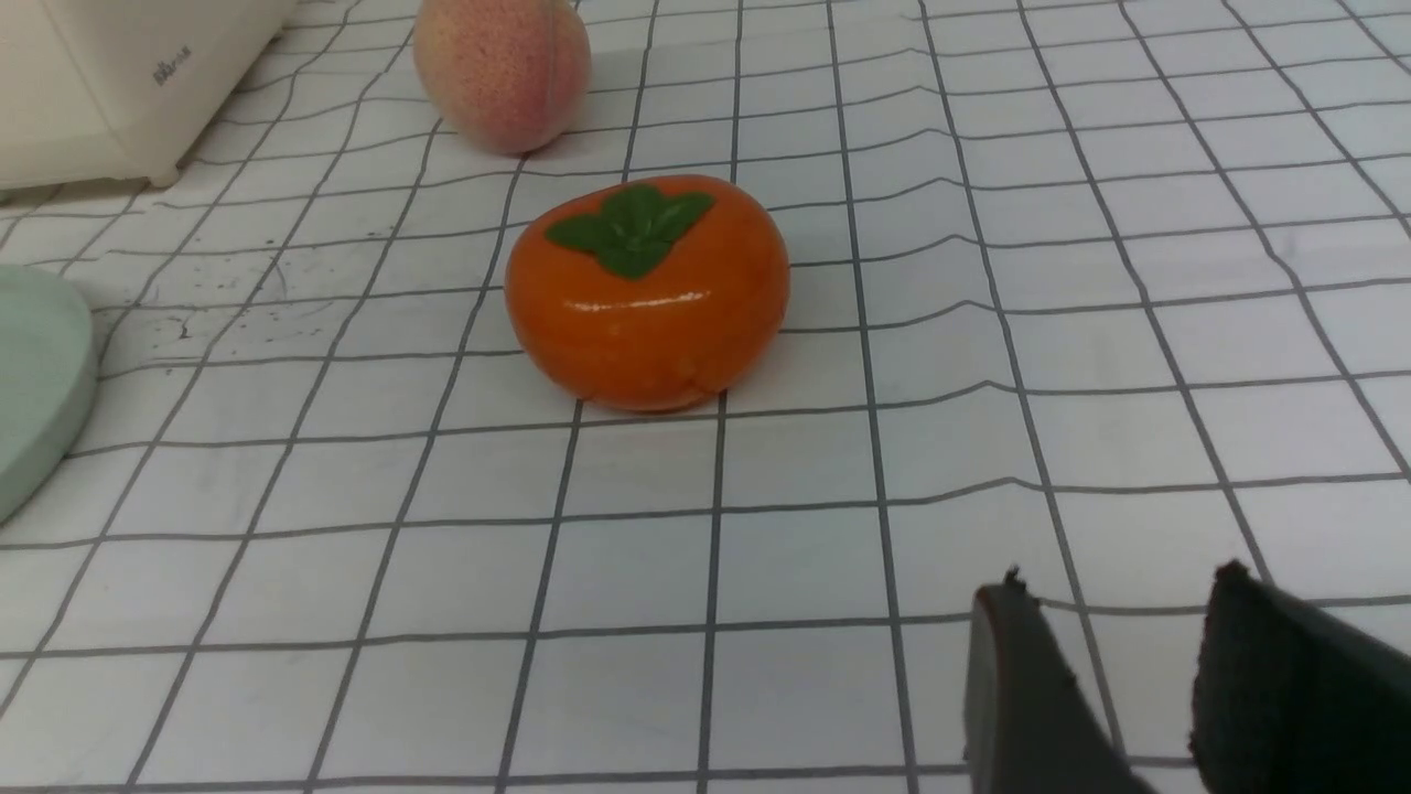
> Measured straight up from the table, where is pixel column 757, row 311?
Approximately 36 mm
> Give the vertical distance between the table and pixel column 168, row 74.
Approximately 49 mm
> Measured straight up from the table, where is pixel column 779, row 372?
Approximately 0 mm
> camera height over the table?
Approximately 218 mm
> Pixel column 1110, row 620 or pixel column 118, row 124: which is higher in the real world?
Pixel column 118, row 124
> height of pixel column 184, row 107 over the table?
Approximately 33 mm
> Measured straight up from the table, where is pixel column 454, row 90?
Approximately 40 mm
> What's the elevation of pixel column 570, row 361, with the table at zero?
Approximately 33 mm
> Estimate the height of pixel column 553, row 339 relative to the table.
Approximately 39 mm
